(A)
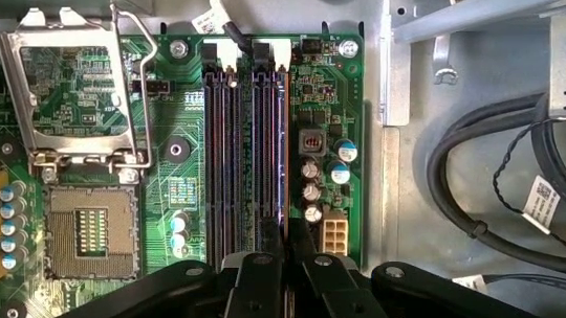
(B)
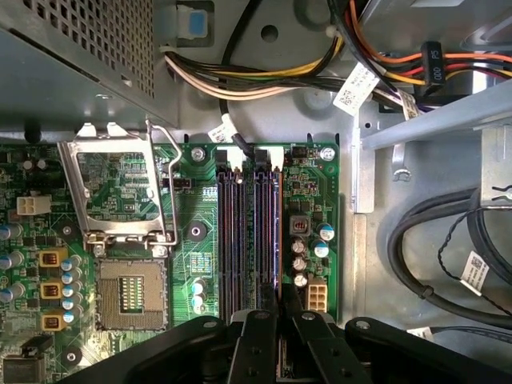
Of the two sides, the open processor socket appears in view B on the left.
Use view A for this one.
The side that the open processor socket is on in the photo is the left.
